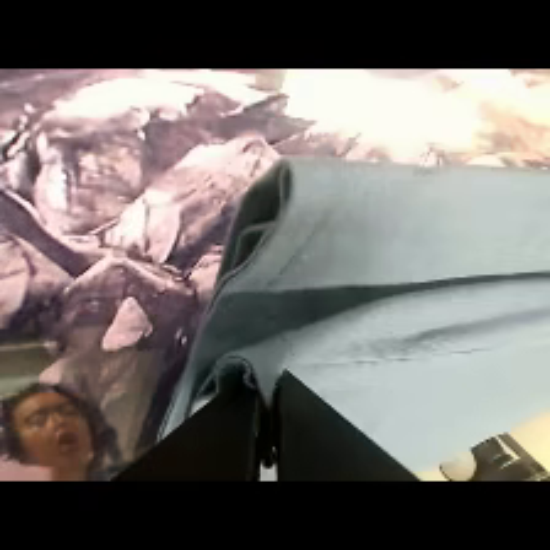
> Please estimate how far the spot at x=47, y=396 lies from the spot at x=30, y=99. Measure in millimeters. A rough figure will do.
97 mm
> Give the depth of the spot at x=47, y=396 relative to the camera. Measure in millimeters. A rough figure will do.
190 mm
> Work out whether the spot at x=111, y=359 or the spot at x=96, y=214 is the more distant one.
the spot at x=111, y=359
> Estimate, in the real 3D scene, the distance from the spot at x=96, y=214 to the spot at x=57, y=293. Measure in millimeters. A rough figure will do.
27 mm
> Quick one: depth of the spot at x=212, y=185? Measure in millimeters. A rough figure will do.
177 mm
> Which sits closer to the camera, the spot at x=30, y=99 or the spot at x=57, y=293, in this frame?
the spot at x=30, y=99
> From the camera, how far is the spot at x=89, y=320? Measure in millimeters. A rough figure will do.
181 mm
